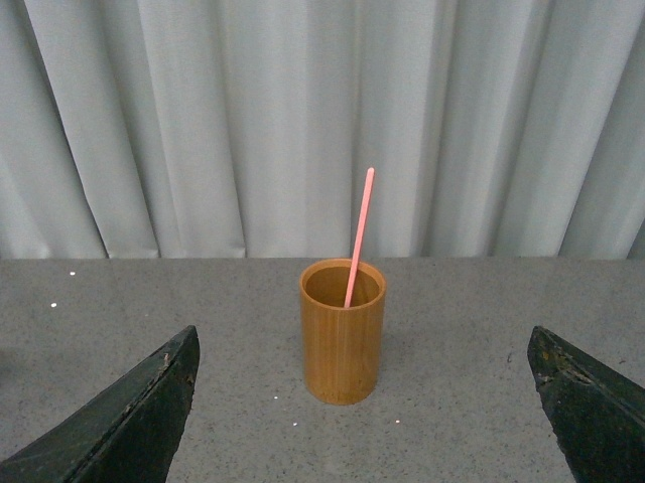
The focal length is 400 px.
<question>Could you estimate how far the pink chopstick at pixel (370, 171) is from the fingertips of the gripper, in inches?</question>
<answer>12.5 in, roughly.</answer>
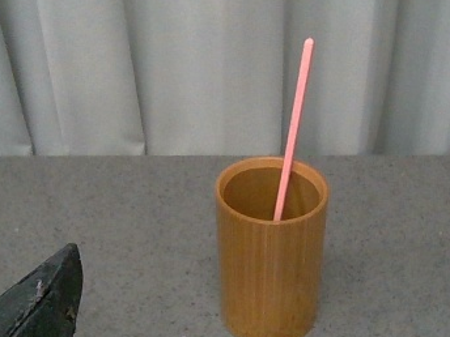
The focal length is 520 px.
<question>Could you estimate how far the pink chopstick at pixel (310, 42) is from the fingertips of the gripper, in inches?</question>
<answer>12.3 in, roughly.</answer>
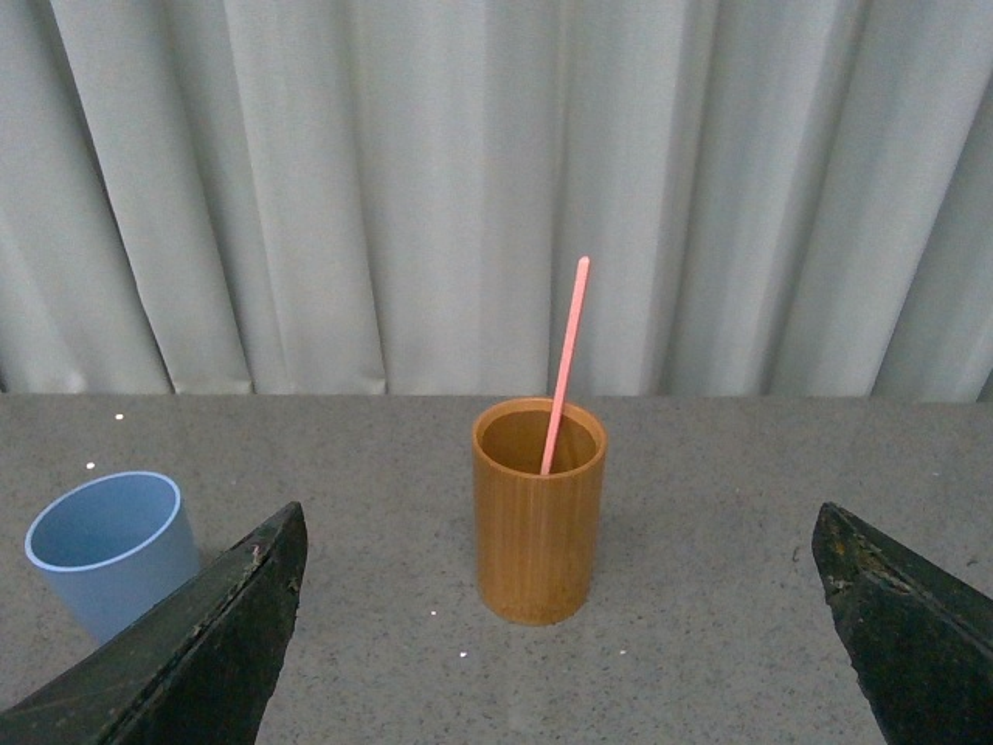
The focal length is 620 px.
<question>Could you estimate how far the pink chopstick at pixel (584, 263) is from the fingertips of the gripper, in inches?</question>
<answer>12.3 in, roughly.</answer>
